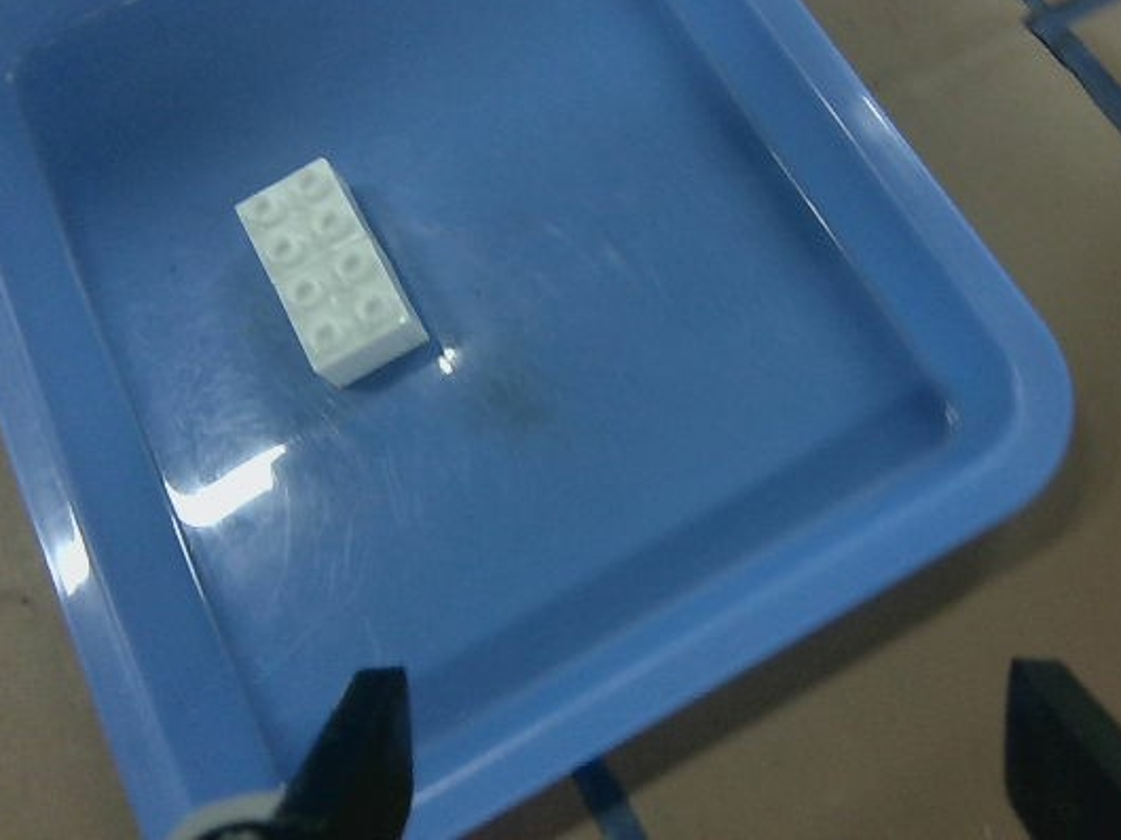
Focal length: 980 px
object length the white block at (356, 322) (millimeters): 67
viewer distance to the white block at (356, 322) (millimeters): 293
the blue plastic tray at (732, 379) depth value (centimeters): 29.3
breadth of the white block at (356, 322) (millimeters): 33
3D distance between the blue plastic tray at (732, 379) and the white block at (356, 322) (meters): 0.113
